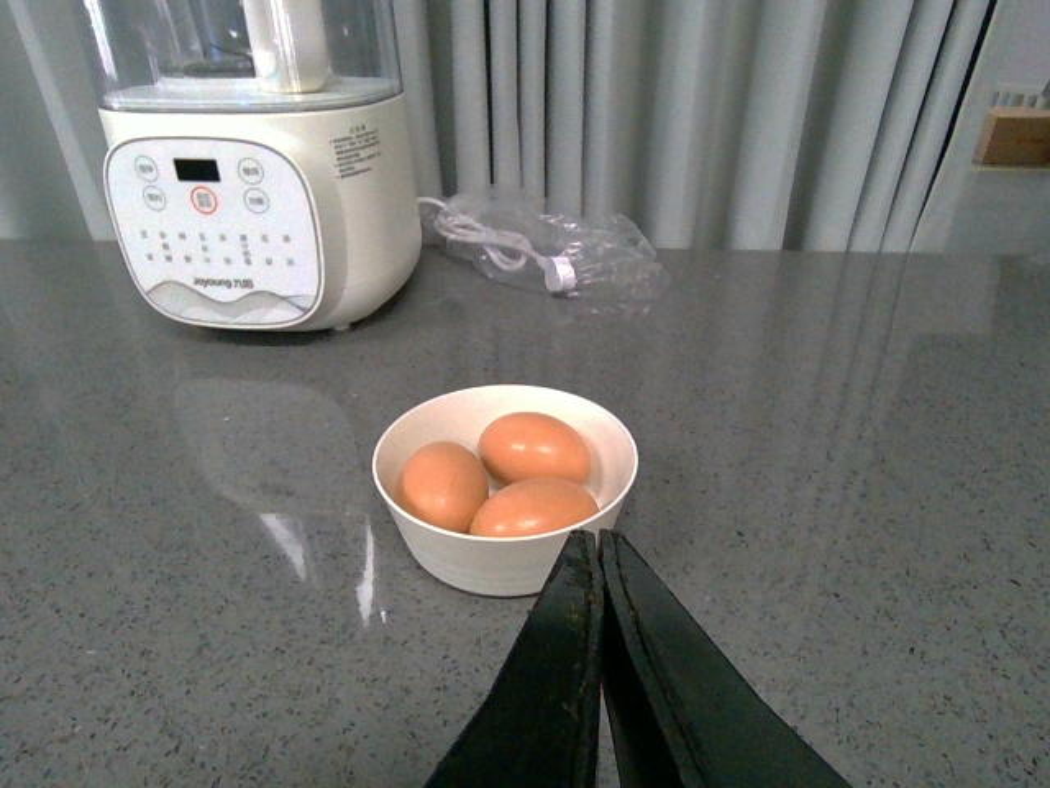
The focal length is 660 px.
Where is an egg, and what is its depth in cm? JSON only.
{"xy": [530, 508], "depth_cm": 26.6}
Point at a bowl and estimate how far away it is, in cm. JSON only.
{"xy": [479, 565], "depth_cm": 26.0}
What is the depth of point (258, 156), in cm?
41.2
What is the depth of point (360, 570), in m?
0.297
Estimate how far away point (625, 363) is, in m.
0.474
